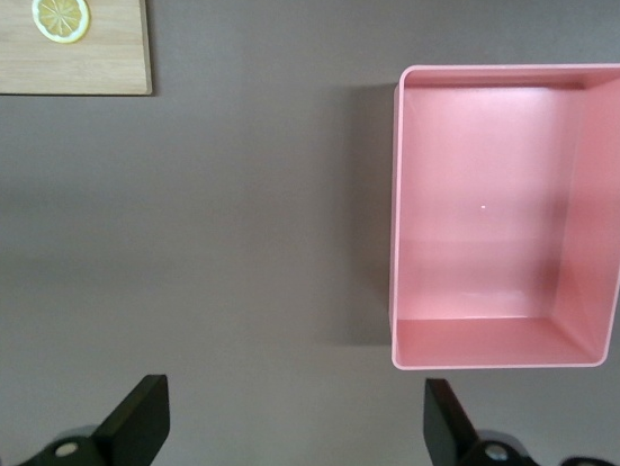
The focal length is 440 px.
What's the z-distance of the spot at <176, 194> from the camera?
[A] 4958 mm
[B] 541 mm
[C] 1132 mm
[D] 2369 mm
B
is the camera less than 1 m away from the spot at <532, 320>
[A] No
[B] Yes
B
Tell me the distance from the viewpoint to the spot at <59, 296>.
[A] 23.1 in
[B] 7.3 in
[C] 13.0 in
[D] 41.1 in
A
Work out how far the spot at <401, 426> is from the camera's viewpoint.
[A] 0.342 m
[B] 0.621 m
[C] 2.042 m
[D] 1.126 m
B
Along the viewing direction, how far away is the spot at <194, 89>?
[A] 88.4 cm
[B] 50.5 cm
B
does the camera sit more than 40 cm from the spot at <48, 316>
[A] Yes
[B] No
A
